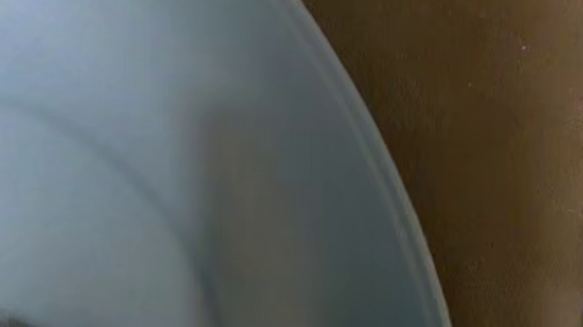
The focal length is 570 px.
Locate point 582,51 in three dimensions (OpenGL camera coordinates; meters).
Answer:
(0.052, 0.021, -0.098)

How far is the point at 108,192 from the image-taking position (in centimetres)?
11.0

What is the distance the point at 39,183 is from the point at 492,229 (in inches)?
3.26

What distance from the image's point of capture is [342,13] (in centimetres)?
10.9

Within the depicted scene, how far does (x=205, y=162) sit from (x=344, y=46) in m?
0.03

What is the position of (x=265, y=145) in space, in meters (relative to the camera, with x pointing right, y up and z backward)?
(-0.004, 0.003, -0.099)

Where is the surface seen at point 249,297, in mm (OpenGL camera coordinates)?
(-7, -24, -101)

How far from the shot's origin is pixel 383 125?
10.7 centimetres

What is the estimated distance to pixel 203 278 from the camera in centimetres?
10.5

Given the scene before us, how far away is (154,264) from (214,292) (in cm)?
1.2

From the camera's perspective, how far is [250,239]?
10.1 centimetres

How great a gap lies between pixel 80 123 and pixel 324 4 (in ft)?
0.16

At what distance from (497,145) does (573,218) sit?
0.02 metres

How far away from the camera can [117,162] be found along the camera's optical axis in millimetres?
109

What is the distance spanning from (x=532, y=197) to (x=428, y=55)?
0.03 meters

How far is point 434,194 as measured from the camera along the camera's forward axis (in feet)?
0.34

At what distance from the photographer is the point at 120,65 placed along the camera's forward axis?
0.349ft

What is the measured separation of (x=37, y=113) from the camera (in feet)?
0.37
